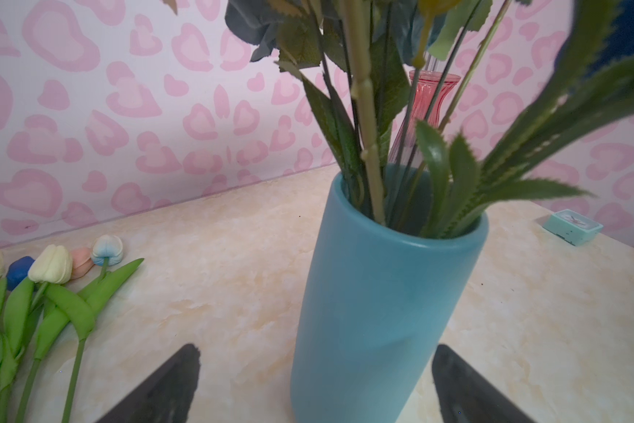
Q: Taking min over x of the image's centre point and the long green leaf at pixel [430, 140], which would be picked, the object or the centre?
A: the centre
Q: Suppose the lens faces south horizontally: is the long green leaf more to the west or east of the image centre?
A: west
